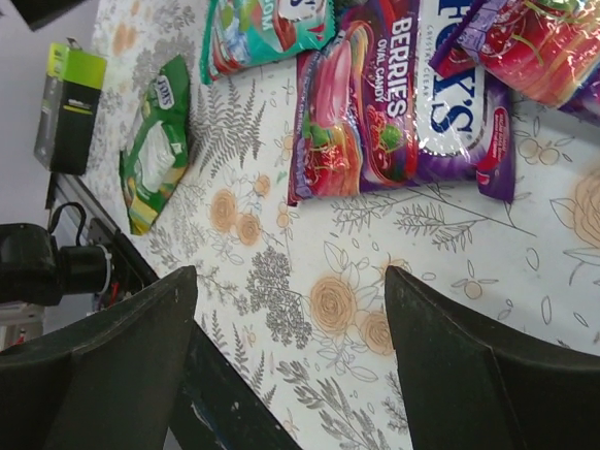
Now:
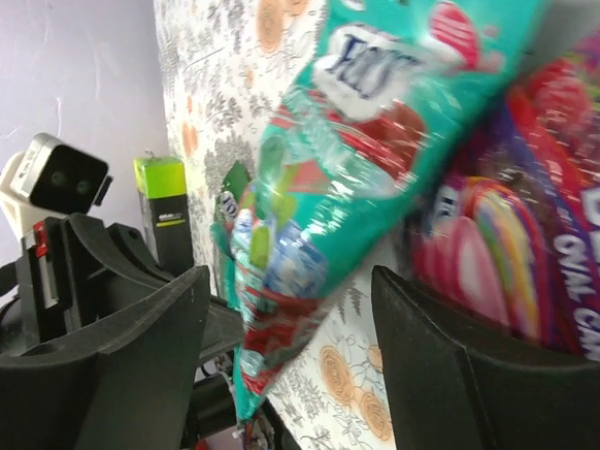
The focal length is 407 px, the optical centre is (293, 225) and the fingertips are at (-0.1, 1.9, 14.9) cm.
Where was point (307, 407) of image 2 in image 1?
[187, 249]
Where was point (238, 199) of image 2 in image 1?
[172, 83]
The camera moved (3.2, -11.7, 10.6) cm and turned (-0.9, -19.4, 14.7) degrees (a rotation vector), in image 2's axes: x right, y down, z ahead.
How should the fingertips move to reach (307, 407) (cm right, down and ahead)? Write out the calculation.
Same point in image 1: (187, 249)
Lens distortion: small
Without the rotation = (187, 249) rotated by (0.9, 19.4, -14.7) degrees = (334, 250)
Parallax in y = 250 - 407 = -157 px
Pixels from centre = 250 - 225 = 25 px
Depth = (focal length * move down - pixels from centre * move ahead) / parallax = (407 * (-11.7) - 25 * 10.6) / (-157) = (-4761.9 - 265) / (-157) = -5026.9 / (-157) = 32.0 cm
Right of the camera = (x - centre x) * depth / focal length = (307 - 293) * 32.0 / 407 = 1.1 cm
Down from the camera = (y - centre y) * depth / focal length = (407 - 225) * 32.0 / 407 = 14.3 cm
Offset = (right, down, depth) - fingertips = (1.1, 14.3, 32.0) - (-0.1, 1.9, 14.9) = (1.2, 12.4, 17.1) cm
Between the fingers? no
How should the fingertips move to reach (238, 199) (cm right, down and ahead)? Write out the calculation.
Same point in image 1: (172, 83)
Lens distortion: small
Without the rotation = (172, 83) rotated by (0.9, 19.4, -14.7) degrees = (281, 100)
Parallax in y = 100 - 199 = -99 px
Pixels from centre = 100 - 225 = -125 px
Depth = (focal length * move down - pixels from centre * move ahead) / parallax = (407 * (-11.7) - (-125) * 10.6) / (-99) = (-4761.9 - (-1325)) / (-99) = -3436.9 / (-99) = 34.7 cm
Right of the camera = (x - centre x) * depth / focal length = (238 - 293) * 34.7 / 407 = -4.7 cm
Down from the camera = (y - centre y) * depth / focal length = (199 - 225) * 34.7 / 407 = -2.2 cm
Offset = (right, down, depth) - fingertips = (-4.7, -2.2, 34.7) - (-0.1, 1.9, 14.9) = (-4.6, -4.1, 19.8) cm
Between the fingers? no
